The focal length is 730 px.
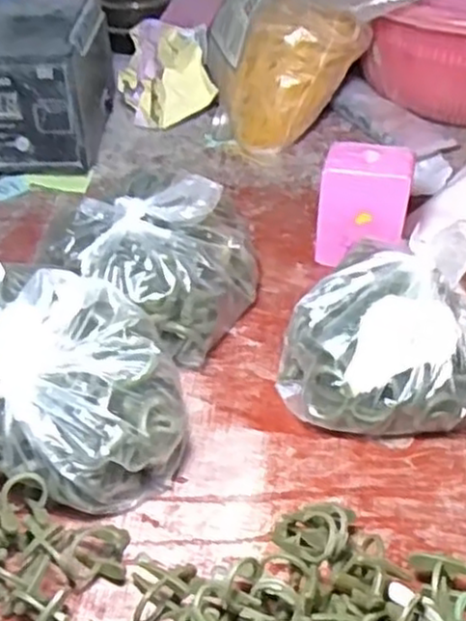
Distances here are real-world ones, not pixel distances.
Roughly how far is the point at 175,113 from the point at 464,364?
0.322m

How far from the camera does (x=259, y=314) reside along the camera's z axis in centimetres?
43.1

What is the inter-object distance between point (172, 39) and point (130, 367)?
33.4cm

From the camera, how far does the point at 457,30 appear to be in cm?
48.8

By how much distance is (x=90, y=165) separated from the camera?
1.768 feet

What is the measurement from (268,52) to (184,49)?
0.228ft

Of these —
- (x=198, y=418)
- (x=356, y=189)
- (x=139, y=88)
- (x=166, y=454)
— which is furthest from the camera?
(x=139, y=88)

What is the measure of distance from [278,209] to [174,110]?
0.127 metres

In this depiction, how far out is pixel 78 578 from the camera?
0.993ft

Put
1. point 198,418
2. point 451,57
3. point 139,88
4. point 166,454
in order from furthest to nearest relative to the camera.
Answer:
point 139,88 → point 451,57 → point 198,418 → point 166,454

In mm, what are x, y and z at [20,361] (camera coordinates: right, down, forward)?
(-96, 23, 322)

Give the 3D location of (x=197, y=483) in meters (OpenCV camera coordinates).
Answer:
(-0.017, 0.083, 0.344)

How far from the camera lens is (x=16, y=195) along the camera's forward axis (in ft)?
1.711

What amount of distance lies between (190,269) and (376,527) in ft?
0.512

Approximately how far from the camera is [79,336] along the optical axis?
0.327m

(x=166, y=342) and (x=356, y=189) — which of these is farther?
(x=356, y=189)

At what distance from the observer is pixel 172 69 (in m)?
0.559

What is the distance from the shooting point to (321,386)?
13.98 inches

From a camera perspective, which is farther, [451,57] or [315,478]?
[451,57]

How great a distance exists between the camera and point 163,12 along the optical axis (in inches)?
25.55

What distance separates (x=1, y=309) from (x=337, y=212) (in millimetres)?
203

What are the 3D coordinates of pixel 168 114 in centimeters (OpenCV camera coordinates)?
(-5.0, -14.9, 56.7)

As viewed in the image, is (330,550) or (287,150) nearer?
(330,550)
